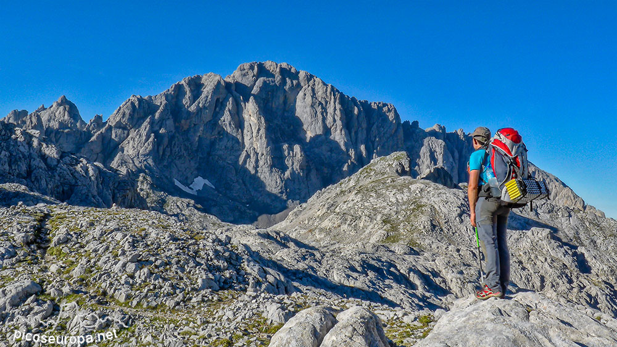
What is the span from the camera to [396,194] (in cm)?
7369

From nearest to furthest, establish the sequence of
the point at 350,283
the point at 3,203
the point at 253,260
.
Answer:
1. the point at 253,260
2. the point at 350,283
3. the point at 3,203

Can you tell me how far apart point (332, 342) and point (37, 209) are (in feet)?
74.5

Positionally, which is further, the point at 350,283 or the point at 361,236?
the point at 361,236

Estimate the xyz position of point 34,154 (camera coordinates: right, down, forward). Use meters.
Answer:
(-52.90, -3.76, 75.25)

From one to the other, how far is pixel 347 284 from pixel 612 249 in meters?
58.0

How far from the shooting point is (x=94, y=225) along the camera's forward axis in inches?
790

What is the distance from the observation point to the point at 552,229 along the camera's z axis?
68812mm

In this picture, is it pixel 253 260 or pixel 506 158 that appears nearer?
pixel 506 158

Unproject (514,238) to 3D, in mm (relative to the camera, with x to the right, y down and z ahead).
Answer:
(30952, 9670, 58375)

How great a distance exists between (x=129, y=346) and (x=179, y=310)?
267cm

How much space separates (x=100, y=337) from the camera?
37.4 ft

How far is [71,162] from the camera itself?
79688 millimetres

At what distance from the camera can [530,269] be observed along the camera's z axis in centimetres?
5259

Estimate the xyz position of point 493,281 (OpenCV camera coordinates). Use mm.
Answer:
(4792, 2808, 10094)

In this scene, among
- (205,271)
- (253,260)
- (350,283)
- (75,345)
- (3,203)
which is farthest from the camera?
(3,203)

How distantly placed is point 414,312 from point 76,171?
80.3m

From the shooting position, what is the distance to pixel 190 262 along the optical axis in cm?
1655

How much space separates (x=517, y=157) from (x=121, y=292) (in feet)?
44.8

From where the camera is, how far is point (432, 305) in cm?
3225

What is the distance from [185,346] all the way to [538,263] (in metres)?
56.2

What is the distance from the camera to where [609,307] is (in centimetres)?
4716
